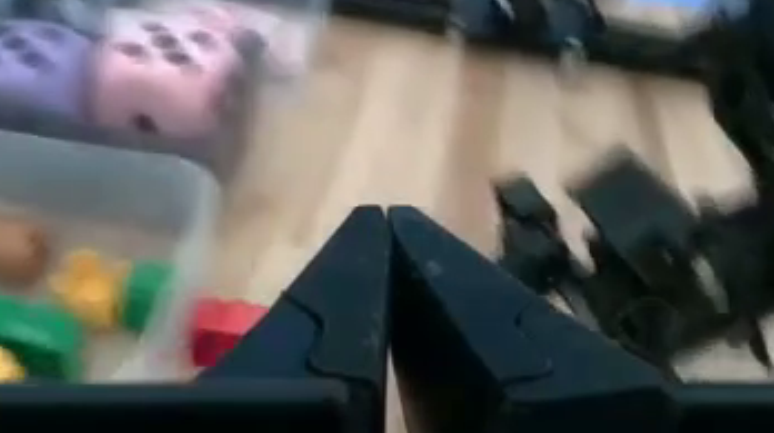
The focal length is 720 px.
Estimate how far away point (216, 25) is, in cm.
50.2
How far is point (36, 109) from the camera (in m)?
0.426
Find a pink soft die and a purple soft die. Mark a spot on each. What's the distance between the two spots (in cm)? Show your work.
Pink soft die: at (172, 63), depth ≈ 45.4 cm
Purple soft die: at (18, 65), depth ≈ 43.6 cm
Offset in the image plane ≈ 9.0 cm
Depth offset = 45.4 - 43.6 = 1.8 cm
Straight-line distance = sqrt(offset in the image plane^2 + depth offset^2) = sqrt(9.0^2 + 1.8^2) = 9.2 cm
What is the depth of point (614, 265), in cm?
31.4
